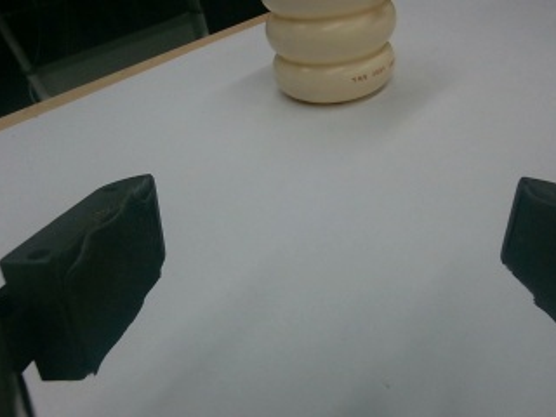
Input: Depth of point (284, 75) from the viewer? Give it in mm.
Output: 302 millimetres
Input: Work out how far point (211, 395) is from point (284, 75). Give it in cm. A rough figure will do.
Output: 24 centimetres
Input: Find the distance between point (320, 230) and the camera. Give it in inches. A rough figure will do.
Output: 8 inches
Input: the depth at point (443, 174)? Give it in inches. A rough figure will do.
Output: 9 inches
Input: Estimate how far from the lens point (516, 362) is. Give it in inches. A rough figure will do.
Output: 5 inches
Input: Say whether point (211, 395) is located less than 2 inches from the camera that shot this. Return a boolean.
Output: false
